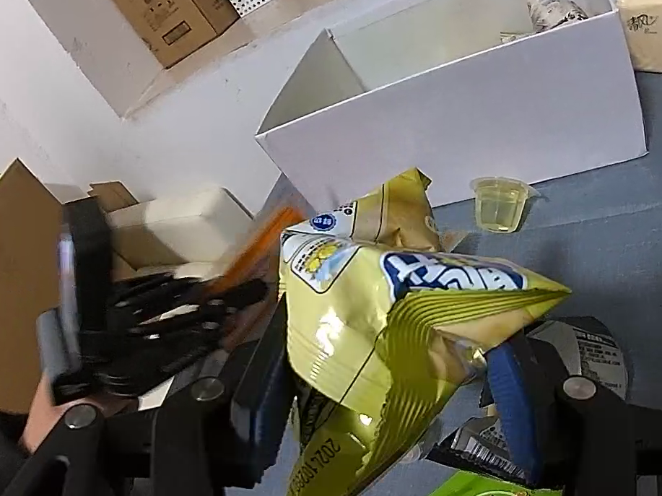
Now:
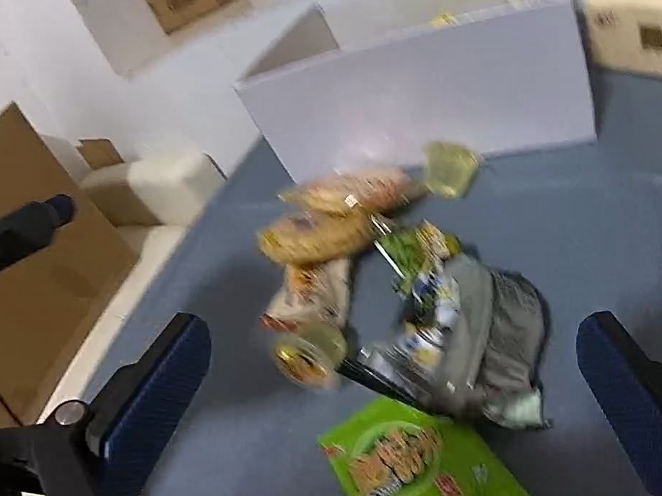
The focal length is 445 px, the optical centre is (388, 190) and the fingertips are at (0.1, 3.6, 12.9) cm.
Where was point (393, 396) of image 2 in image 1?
[482, 472]
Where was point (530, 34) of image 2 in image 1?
[576, 54]
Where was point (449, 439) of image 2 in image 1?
out of view
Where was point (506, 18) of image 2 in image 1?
[545, 39]
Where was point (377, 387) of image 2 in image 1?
[466, 466]
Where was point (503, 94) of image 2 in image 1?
[550, 120]
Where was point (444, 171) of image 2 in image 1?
[497, 210]
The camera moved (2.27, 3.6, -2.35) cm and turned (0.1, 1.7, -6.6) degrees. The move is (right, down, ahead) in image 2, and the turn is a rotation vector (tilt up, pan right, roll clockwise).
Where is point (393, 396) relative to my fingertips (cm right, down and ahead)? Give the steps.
Match in image 1: (482, 472)
Lens distortion: too large to triangulate
Depth by eye: about 18.9 cm
Right of the camera: about 0.2 cm
Down from the camera: about 9.5 cm
Offset = (right, down, depth) - fingertips = (0.2, 9.5, 18.9) - (0.1, 3.6, 12.9) = (0.1, 5.9, 6.0) cm
If I closed now, would that point be between the fingertips? no
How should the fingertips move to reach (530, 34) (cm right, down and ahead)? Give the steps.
Match in image 1: (576, 54)
Lens distortion: too large to triangulate
Depth by eye: about 27.5 cm
Right of the camera: about 9.5 cm
Down from the camera: about -10.5 cm
Offset = (right, down, depth) - fingertips = (9.5, -10.5, 27.5) - (0.1, 3.6, 12.9) = (9.4, -14.1, 14.6) cm
If I closed now, would that point be between the fingertips? no
